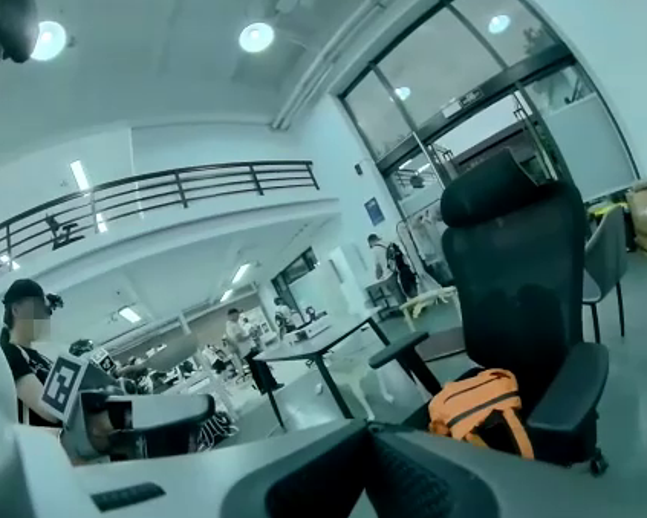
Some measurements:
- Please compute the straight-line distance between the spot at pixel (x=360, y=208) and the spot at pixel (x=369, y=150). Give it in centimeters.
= 113
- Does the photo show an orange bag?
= Yes.
